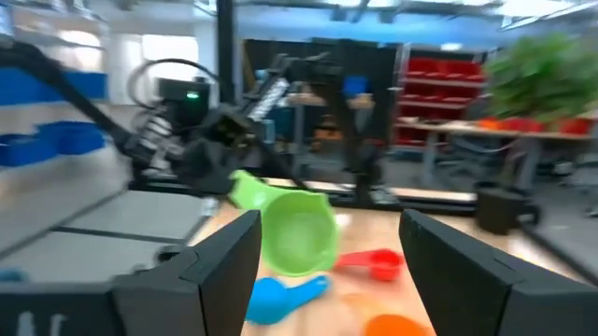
### What's the 3D distance the point at [519, 222] to the green cup near [298, 229]?
2.1 feet

### Can you tell me whether the green cup near [298, 229] or the point at [583, 121] is closer to the camera?
the green cup near [298, 229]

### Need depth of the point at [67, 198] from the camera.
8.7 feet

### The point at [472, 63] vs the point at [163, 230]: is the first one nearer the camera? True or false?
false

### What depth does the camera see the point at [125, 33] at?
14.5 feet

### How far does the camera sit from the point at [461, 133]?
11.2 feet

### Camera-to-point at [519, 222] range?
2.3 feet

